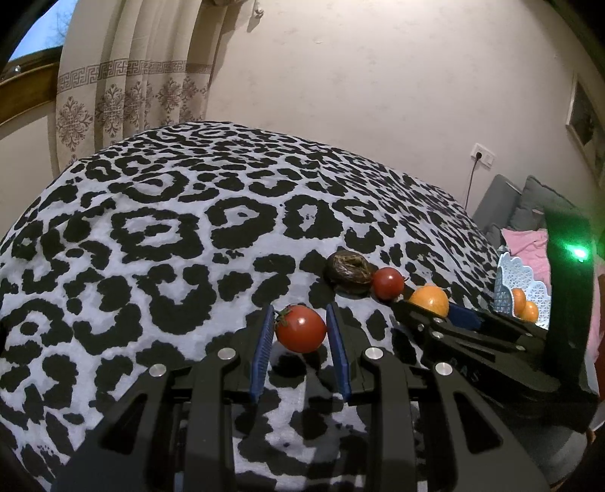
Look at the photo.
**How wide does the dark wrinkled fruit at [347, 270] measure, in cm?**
Around 4.1cm

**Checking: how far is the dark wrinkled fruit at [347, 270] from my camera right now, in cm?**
Around 18.2cm

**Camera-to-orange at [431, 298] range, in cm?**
Around 16.2cm

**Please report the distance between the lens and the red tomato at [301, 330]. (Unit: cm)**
Around 10.7cm

